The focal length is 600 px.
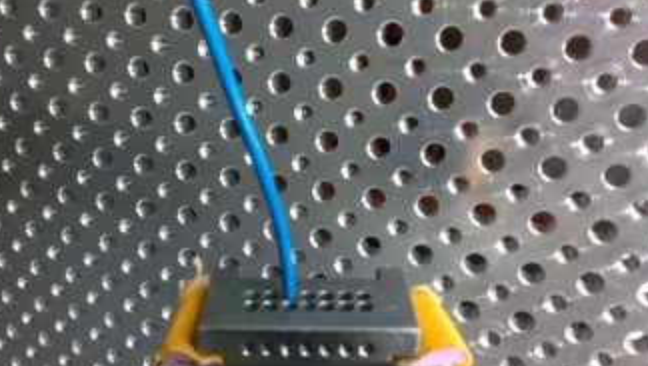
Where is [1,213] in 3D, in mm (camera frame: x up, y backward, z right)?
(-14, -284, -155)

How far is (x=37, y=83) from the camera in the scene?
10.30 inches

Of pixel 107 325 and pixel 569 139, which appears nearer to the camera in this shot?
pixel 569 139

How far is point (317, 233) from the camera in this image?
24.6 centimetres

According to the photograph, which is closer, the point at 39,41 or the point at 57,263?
the point at 39,41

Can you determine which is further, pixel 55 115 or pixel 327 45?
pixel 55 115

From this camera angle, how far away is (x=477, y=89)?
0.212 m

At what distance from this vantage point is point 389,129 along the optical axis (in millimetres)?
223

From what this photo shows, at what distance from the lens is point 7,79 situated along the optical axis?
0.859ft

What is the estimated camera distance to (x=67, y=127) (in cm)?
26.0

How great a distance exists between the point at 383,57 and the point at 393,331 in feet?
0.425

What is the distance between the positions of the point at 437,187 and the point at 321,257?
0.056m

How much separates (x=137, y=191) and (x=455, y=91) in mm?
140

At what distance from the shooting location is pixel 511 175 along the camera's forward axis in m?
0.217

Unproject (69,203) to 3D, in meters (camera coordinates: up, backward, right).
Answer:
(-0.009, -0.273, -0.117)

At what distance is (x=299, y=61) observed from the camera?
0.226 m

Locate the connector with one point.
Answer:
(309, 313)

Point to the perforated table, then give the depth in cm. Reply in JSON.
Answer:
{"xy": [525, 161], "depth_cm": 21.4}

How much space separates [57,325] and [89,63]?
0.441 feet
